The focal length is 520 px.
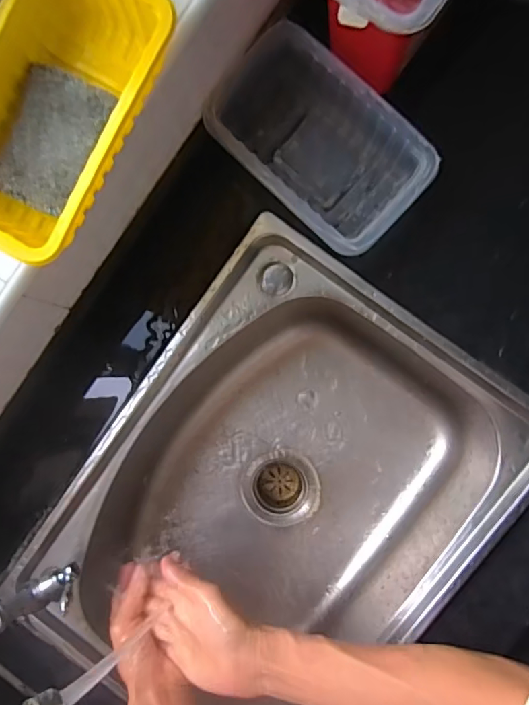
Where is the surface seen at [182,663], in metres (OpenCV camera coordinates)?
(-0.080, 0.302, 0.472)

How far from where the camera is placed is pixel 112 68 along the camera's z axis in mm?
463

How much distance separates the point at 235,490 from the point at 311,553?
0.144 m

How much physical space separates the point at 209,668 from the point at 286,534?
31.1cm

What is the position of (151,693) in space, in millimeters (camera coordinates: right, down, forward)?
(-108, 326, 460)

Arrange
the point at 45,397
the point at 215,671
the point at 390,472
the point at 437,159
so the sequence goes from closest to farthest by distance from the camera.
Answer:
1. the point at 215,671
2. the point at 437,159
3. the point at 45,397
4. the point at 390,472

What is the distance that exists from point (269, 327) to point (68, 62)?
38.0 centimetres

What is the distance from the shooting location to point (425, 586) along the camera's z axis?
557mm

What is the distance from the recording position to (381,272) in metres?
0.573

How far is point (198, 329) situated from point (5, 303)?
0.207m

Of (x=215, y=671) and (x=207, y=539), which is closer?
(x=215, y=671)

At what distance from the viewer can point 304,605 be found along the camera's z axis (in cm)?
72.1

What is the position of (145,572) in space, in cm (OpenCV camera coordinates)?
(-12.8, 23.8, 53.5)

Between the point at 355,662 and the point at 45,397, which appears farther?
the point at 45,397

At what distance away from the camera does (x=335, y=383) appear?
74.3 cm

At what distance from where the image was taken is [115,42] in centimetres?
45.0

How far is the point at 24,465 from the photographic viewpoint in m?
0.656

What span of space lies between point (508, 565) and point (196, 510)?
0.423 m

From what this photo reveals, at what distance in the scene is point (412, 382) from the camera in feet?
2.357

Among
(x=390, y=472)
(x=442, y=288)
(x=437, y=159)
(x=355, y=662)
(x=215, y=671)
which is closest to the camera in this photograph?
(x=355, y=662)

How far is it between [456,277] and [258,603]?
52.8 cm

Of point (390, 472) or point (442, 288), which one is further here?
point (390, 472)

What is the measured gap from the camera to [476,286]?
567mm
